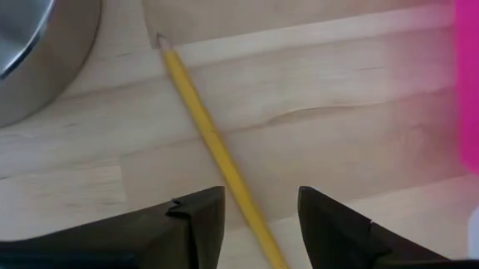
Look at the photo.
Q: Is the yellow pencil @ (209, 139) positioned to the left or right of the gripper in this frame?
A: My answer: left.
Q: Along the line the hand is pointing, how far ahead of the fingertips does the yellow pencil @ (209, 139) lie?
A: 2.7 cm from the fingertips.
